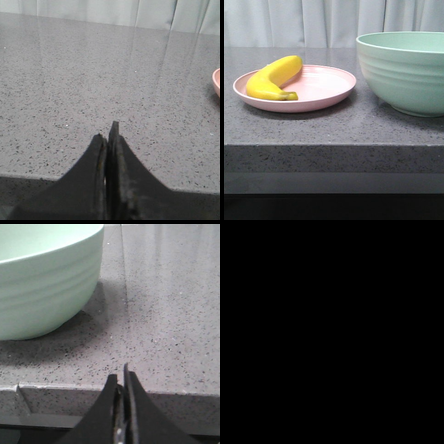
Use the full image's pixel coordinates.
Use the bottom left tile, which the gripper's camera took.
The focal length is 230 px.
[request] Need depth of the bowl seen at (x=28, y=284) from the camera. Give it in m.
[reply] ~0.165 metres
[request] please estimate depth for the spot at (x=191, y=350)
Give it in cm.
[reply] ~20.5 centimetres
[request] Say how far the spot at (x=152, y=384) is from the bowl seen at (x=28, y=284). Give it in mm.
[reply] ~120 millimetres
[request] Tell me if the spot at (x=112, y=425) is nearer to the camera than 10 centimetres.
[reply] Yes
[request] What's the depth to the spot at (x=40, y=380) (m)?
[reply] ~0.195 metres
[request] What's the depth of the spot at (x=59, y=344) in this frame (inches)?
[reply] ~9.2 inches
